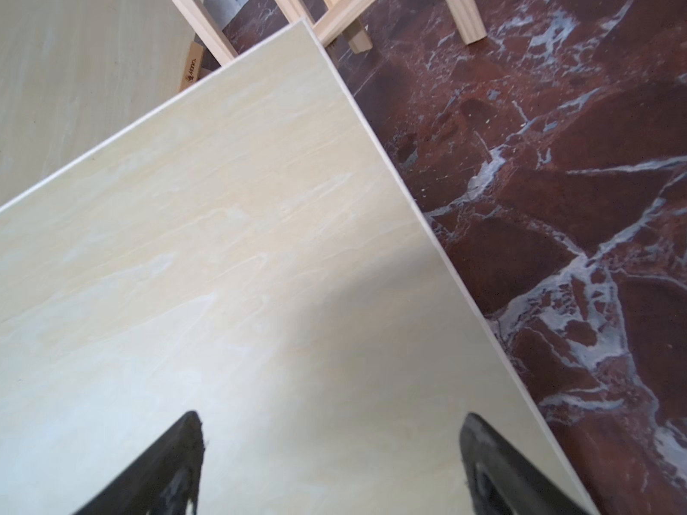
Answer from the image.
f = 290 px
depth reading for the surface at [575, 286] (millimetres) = 175
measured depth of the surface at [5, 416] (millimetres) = 161
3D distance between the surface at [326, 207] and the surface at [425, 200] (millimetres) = 106
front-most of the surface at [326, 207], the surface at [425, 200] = surface at [326, 207]
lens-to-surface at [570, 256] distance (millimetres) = 179
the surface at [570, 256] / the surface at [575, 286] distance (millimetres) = 17
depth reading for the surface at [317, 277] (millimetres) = 162
